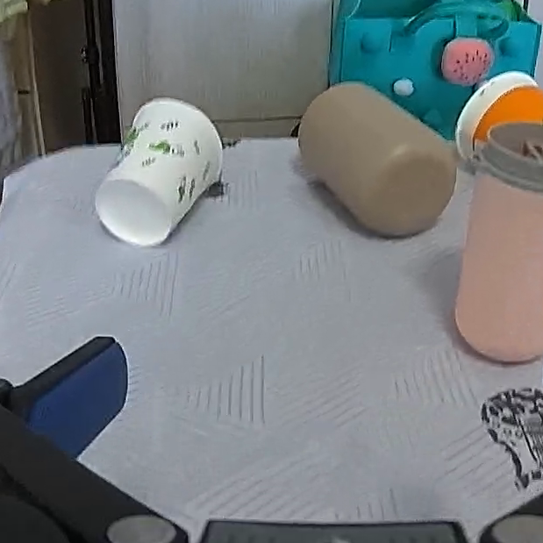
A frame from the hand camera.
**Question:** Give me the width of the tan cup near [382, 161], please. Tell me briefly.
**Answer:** Around 74 millimeters, I'd say.

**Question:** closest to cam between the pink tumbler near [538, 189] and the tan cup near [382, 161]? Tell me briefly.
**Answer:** The pink tumbler is closest.

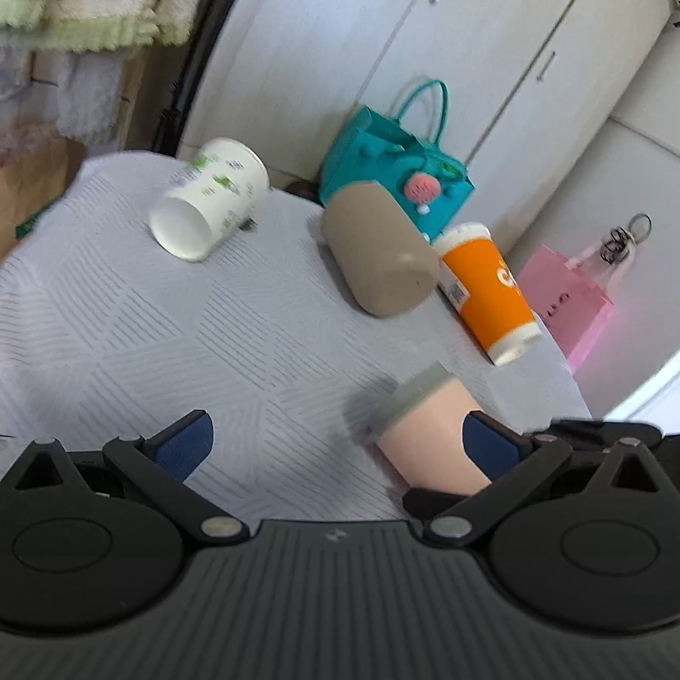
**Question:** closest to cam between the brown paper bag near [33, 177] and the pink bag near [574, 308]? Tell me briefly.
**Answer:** The brown paper bag is closest.

